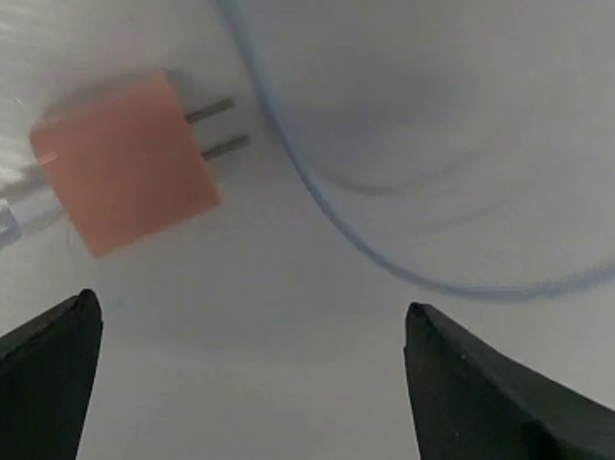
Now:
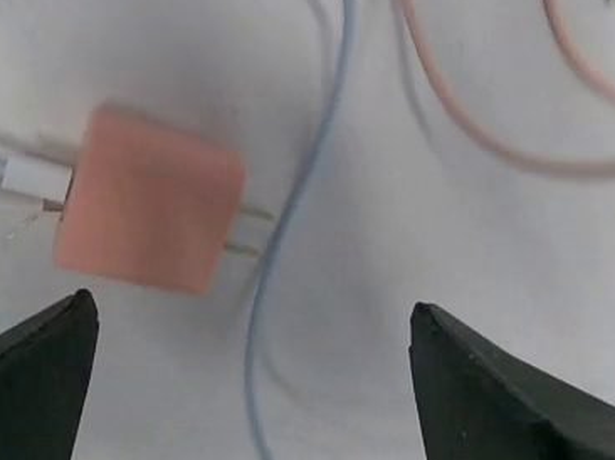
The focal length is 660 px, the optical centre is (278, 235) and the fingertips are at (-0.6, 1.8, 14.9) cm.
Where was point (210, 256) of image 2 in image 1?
[200, 173]
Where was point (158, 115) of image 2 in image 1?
[81, 90]
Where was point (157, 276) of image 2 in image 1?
[169, 217]
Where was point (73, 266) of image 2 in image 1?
[104, 250]
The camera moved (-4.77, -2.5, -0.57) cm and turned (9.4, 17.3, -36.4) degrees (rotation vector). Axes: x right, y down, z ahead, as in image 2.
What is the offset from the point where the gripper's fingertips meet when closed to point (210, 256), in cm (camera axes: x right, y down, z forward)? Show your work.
Same point in image 1: (200, 173)
Lens distortion: small
With the camera's turn undone = (200, 173) rotated by (-9.4, -17.3, 36.4) degrees = (22, 173)
Parallax in x = 22 - 210 = -188 px
Pixels from centre = 22 - 278 = -256 px
Depth = (focal length * move right - pixels from centre * move ahead) / parallax = (660 * (-4.77) - (-256) * (-0.57)) / (-188) = (-3148.2 - 145.92) / (-188) = -3294.12 / (-188) = 17.5 cm
Right of the camera = (x - centre x) * depth / focal length = (210 - 278) * 17.5 / 660 = -1.8 cm
Down from the camera = (y - centre y) * depth / focal length = (256 - 235) * 17.5 / 660 = 0.6 cm
From the fingertips = (right, down, depth) - fingertips = (-1.8, 0.6, 17.5) - (-0.6, 1.8, 14.9) = (-1.2, -1.2, 2.6) cm
Would the fingertips close on that exact spot? no
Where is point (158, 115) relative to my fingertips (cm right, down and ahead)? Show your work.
Same point in image 1: (81, 90)
Lens distortion: small
With the camera's turn undone = (81, 90) rotated by (-9.4, -17.3, 36.4) degrees = (-29, 24)
Parallax in x = -29 - 158 = -187 px
Pixels from centre = -29 - 278 = -307 px
Depth = (focal length * move right - pixels from centre * move ahead) / parallax = (660 * (-4.77) - (-307) * (-0.57)) / (-187) = (-3148.2 - 174.99) / (-187) = -3323.19 / (-187) = 17.8 cm
Right of the camera = (x - centre x) * depth / focal length = (158 - 278) * 17.8 / 660 = -3.2 cm
Down from the camera = (y - centre y) * depth / focal length = (115 - 235) * 17.8 / 660 = -3.2 cm
From the fingertips = (right, down, depth) - fingertips = (-3.2, -3.2, 17.8) - (-0.6, 1.8, 14.9) = (-2.6, -5.0, 2.9) cm
Would the fingertips close on that exact spot? no
